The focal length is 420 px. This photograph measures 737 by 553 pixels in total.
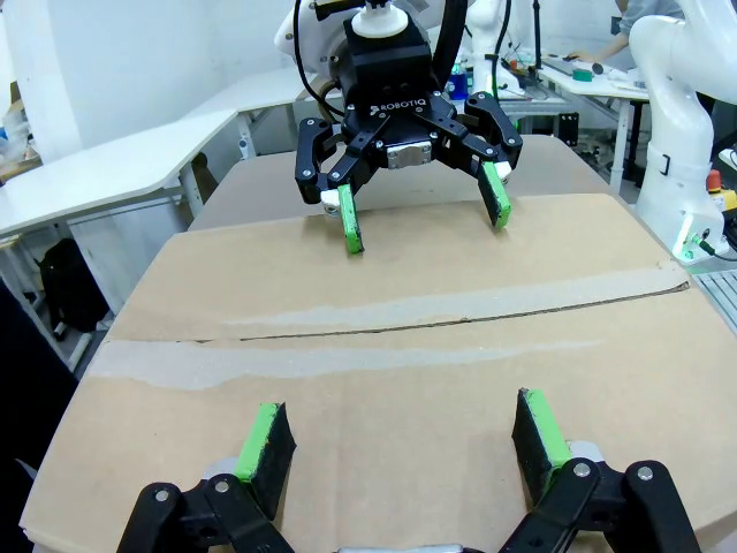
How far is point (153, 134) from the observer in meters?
1.10

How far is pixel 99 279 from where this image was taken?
156.2 centimetres

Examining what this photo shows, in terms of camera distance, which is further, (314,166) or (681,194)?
(681,194)

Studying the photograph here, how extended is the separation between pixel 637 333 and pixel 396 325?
117mm

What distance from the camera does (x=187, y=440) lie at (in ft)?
0.48

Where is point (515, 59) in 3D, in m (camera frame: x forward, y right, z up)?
(1.842, 0.751, 1.145)

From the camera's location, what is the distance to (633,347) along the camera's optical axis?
0.16 m

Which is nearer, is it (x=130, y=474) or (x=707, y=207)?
(x=130, y=474)

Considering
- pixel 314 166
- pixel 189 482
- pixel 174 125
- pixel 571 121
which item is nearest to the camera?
pixel 189 482

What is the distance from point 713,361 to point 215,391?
226 mm

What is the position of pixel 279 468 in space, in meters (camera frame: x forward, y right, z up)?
(0.121, -0.028, -0.058)

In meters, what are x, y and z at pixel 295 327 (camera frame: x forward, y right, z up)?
(0.196, -0.035, -0.021)

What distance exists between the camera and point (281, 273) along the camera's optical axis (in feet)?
0.77

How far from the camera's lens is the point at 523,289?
20.6 centimetres

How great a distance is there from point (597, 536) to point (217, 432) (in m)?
0.14

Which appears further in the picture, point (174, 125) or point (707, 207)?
point (174, 125)

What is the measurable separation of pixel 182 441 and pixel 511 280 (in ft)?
0.58

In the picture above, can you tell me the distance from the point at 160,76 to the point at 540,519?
2385 mm

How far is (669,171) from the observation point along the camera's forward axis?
0.52 m

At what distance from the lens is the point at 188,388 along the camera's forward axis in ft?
0.58

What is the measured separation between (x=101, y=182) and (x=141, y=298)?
0.79 meters

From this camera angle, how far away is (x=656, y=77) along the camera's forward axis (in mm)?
479

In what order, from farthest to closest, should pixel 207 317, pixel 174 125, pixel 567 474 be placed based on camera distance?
pixel 174 125 → pixel 207 317 → pixel 567 474
